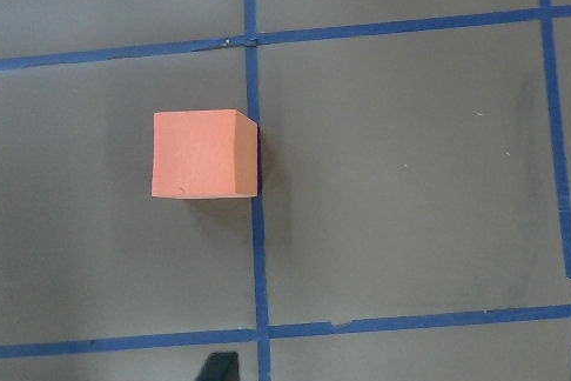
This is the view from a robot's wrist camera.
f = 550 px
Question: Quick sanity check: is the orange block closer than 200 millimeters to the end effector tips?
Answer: No.

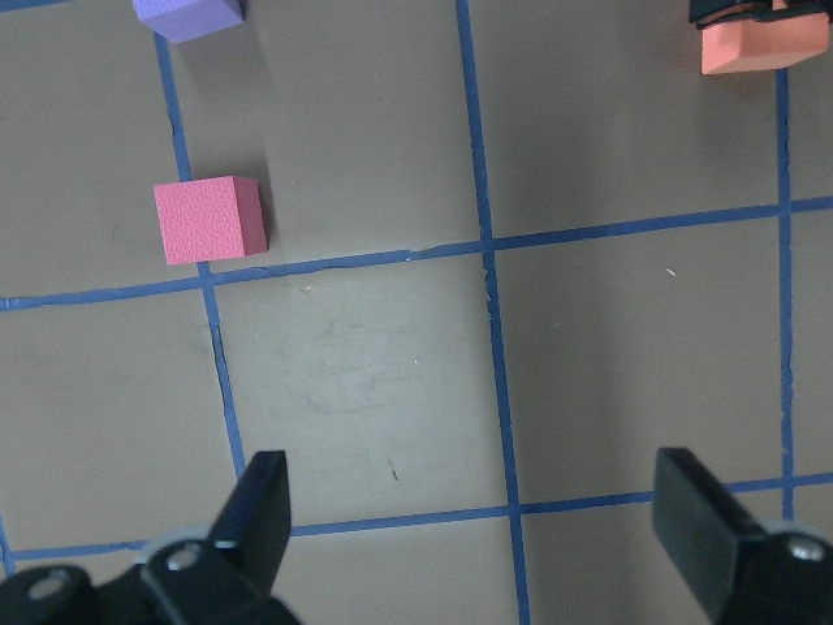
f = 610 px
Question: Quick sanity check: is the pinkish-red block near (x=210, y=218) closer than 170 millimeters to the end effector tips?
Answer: No.

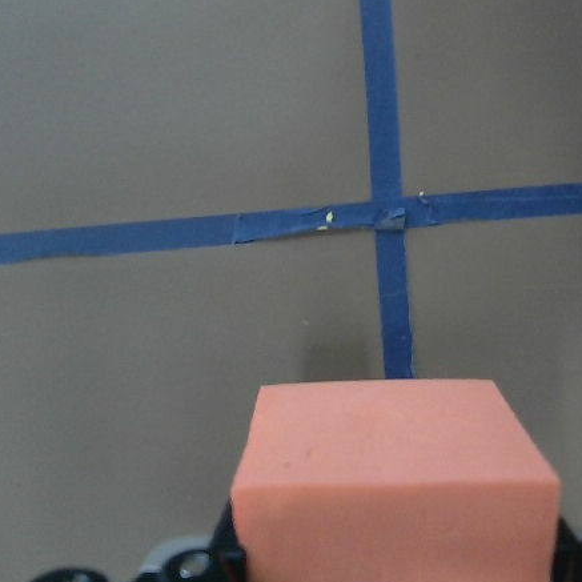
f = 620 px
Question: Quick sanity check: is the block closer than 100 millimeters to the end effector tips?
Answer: Yes.

